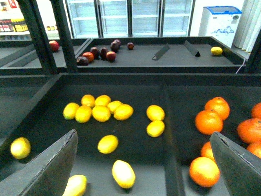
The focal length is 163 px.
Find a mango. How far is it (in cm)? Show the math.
Pixel: (123, 173)
Edges: (115, 162), (132, 186)
Size in pixels = sqrt((132 - 115)^2 + (186 - 162)^2) = 29 px
Real size: about 8.4 cm
Depth = focal length * real size / size in pixels = 163 * 8.4 / 29 = 47.2 cm
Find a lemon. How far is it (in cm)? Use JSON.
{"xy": [108, 143], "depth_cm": 56.2}
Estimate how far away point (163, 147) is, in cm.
58.5
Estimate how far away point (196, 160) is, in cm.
46.6
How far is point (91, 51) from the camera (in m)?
1.318
